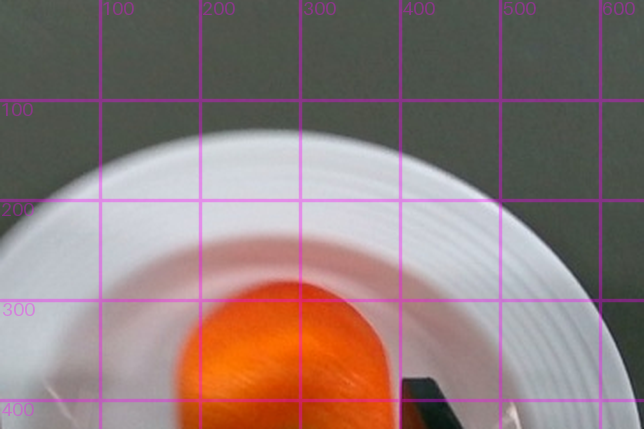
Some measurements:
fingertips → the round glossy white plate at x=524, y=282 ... 102 millimeters
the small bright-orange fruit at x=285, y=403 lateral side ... Right
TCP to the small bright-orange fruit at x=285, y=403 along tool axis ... 12 millimeters
